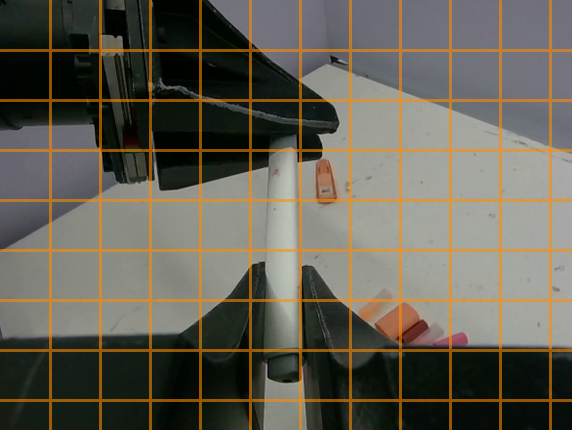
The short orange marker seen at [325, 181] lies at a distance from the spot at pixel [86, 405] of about 20.1 inches.
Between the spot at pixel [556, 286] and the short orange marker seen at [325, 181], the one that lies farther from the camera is the short orange marker seen at [325, 181].
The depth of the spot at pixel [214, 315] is 3.8 inches.
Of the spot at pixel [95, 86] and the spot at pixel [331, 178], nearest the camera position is the spot at pixel [95, 86].
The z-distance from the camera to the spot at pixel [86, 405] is 1.2 inches.
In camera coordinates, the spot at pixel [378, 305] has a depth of 15.6 inches.
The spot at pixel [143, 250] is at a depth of 20.6 inches.
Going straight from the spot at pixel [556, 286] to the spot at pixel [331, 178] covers 11.3 inches.
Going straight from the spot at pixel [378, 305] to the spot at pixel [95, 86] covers 13.4 inches.
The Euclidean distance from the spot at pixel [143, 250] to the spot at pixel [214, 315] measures 18.2 inches.
